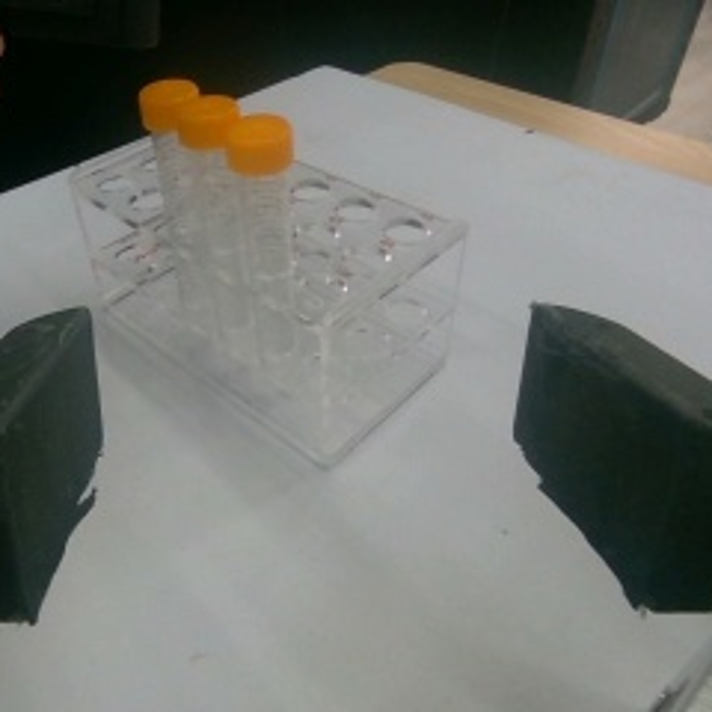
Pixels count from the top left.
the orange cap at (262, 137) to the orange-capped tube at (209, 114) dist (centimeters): 2.5
